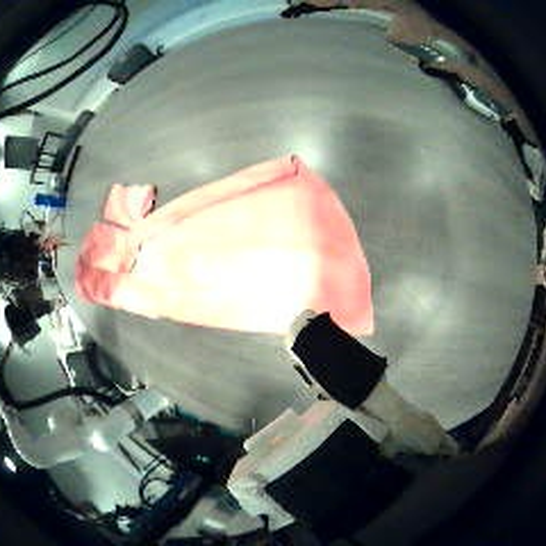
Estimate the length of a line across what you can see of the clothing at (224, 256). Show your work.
True size ≈ 21.9 cm
Opposite edges: (224, 178), (224, 326)
Apparent size = 326 − 178 = 148 px
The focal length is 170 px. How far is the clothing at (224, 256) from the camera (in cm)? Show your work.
Depth = focal length × true size / apparent size = 170 × 21.9 / 148 = 25.2 cm
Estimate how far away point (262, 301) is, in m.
0.233
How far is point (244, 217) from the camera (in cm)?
23.1
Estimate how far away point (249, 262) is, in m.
0.235
